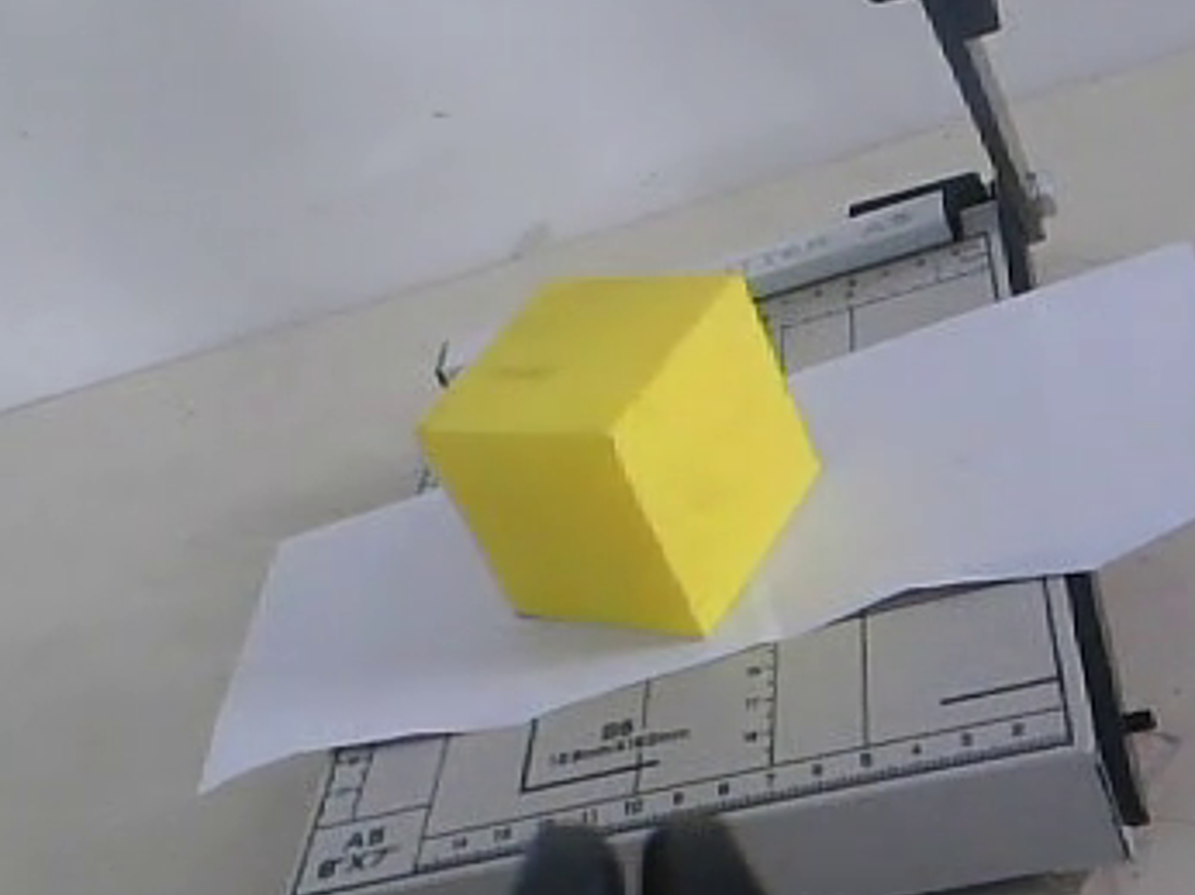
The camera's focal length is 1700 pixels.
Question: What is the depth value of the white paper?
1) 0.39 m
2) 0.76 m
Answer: 1

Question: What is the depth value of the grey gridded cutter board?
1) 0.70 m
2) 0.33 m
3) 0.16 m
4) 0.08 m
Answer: 2

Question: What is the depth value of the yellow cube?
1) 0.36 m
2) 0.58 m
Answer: 1

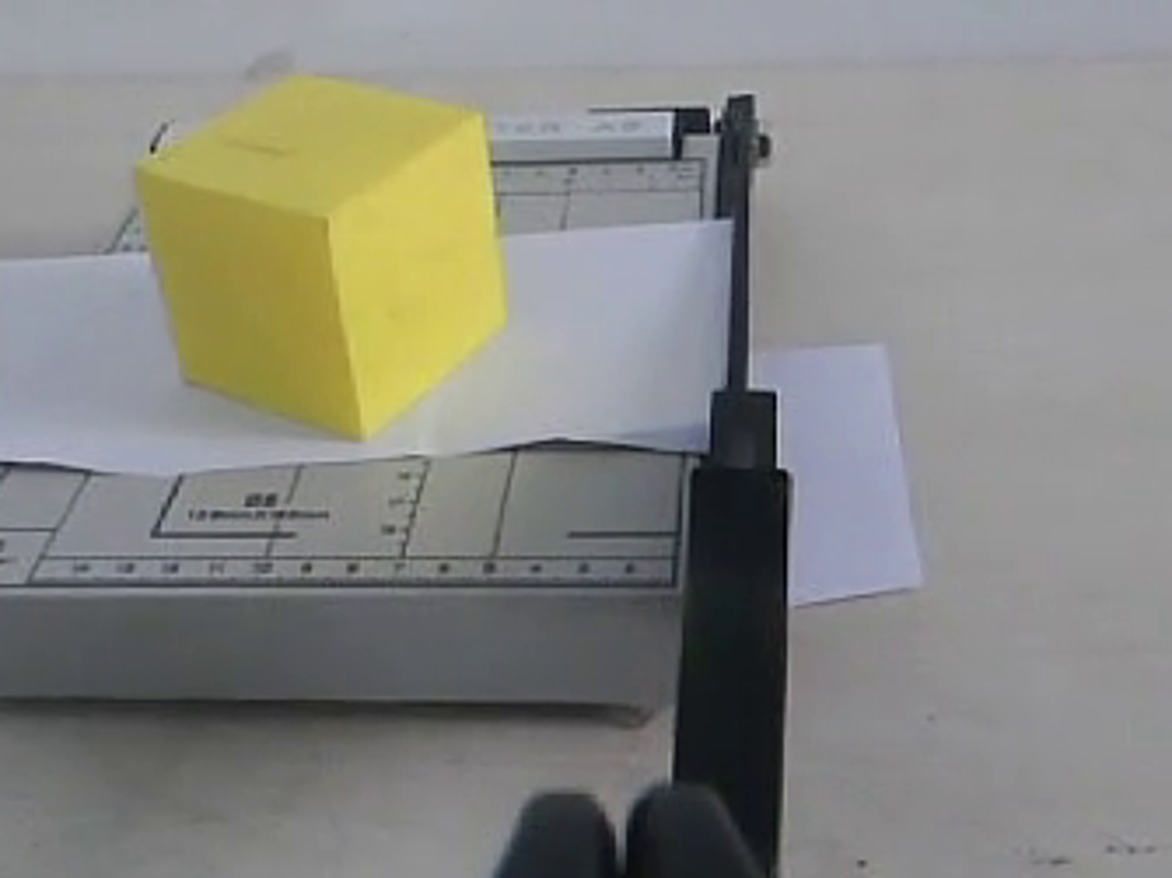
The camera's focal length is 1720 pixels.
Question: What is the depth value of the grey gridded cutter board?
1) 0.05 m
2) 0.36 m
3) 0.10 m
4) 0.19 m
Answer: 2

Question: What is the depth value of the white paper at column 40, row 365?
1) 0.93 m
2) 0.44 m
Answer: 2

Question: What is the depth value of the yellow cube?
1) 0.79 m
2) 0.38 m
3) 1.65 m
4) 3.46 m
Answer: 2

